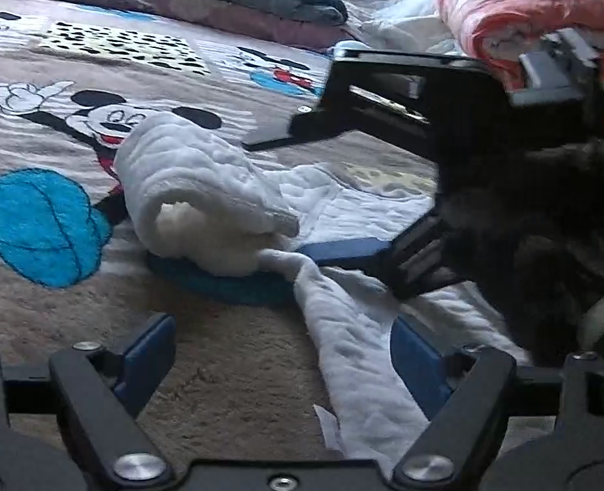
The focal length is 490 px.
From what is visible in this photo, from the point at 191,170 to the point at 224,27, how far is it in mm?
1050

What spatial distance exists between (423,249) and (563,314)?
107mm

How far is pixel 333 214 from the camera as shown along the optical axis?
0.347 meters

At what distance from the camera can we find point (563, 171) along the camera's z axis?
167 mm

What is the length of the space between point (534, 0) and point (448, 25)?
29.2 cm

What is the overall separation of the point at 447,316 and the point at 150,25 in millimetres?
899

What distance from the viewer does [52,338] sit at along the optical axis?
183 mm

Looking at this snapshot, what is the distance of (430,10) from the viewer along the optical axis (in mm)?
1325

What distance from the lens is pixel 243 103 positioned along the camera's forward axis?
0.562 metres

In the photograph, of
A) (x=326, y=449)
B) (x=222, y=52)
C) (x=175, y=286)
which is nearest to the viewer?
(x=326, y=449)

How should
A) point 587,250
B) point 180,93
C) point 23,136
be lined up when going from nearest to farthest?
1. point 587,250
2. point 23,136
3. point 180,93

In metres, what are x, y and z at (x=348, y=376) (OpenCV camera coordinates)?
(0.020, 0.056, 0.204)

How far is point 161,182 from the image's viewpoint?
0.743 ft

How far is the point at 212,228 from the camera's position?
0.242 meters

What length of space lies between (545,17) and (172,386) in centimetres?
111.2

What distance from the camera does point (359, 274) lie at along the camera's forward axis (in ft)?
0.908

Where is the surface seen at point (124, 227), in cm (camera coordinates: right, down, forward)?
(-10.2, -1.0, 27.0)

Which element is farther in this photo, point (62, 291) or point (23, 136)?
point (23, 136)

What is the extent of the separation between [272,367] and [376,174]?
1.063ft

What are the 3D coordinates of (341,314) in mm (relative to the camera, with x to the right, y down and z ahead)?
(19, 33, 232)

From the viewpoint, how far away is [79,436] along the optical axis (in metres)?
0.070

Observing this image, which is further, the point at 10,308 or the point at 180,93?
the point at 180,93

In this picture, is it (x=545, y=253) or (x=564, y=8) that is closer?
(x=545, y=253)
